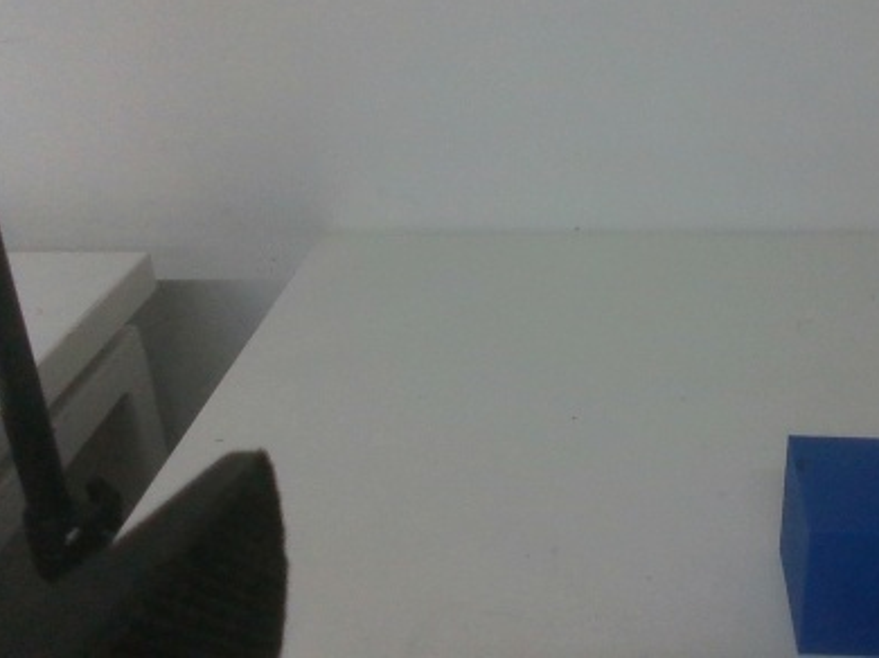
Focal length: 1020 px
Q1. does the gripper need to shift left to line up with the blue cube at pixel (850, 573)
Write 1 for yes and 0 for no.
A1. 0

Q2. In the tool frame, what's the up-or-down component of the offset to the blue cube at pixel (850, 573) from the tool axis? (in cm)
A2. Down: 14 centimetres.

